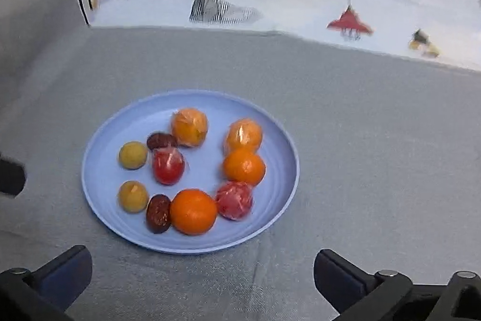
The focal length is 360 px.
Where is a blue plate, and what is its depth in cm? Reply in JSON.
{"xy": [150, 115], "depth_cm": 37.8}
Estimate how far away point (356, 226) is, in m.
0.292
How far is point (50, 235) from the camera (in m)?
0.292
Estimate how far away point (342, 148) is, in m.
0.357
